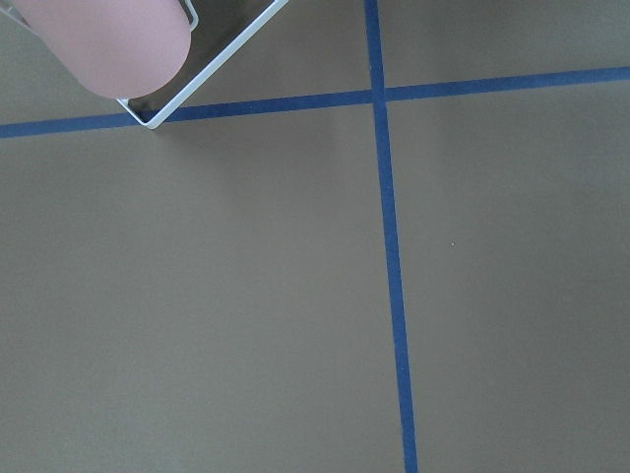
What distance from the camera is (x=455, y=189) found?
1.147 feet

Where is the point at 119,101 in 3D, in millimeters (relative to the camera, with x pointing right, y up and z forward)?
(-144, 100, 335)

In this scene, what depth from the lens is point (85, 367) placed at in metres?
0.35

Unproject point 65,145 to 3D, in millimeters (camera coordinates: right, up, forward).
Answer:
(-191, 71, 348)

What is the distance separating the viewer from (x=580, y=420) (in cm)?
35.7

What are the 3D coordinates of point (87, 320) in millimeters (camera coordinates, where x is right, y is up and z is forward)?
(-177, -64, 354)

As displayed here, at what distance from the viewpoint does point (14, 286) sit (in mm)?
352

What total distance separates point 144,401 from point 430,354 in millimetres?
226

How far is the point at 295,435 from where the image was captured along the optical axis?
1.172ft

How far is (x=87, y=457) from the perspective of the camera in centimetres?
35.8

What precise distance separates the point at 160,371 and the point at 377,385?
6.64 inches

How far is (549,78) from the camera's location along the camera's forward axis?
34.6cm

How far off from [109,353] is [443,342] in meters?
0.26

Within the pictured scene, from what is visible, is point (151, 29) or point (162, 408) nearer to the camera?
point (151, 29)

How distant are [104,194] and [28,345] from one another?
5.21 inches

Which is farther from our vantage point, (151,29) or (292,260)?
(292,260)

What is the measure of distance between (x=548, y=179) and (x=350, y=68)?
173 mm

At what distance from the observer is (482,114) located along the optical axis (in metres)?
0.35

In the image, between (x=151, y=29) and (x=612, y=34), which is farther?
(x=612, y=34)

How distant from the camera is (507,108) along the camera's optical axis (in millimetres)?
347

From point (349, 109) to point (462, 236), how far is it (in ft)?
0.42
